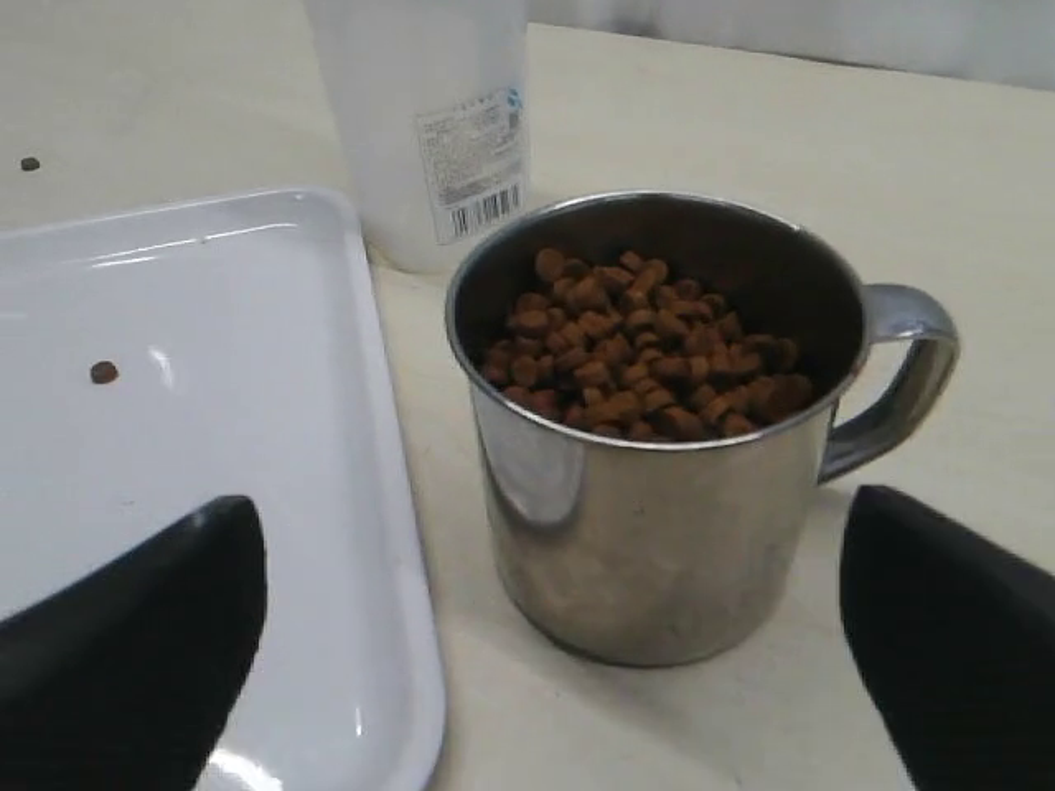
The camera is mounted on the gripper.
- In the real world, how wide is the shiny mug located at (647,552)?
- 3.5 inches
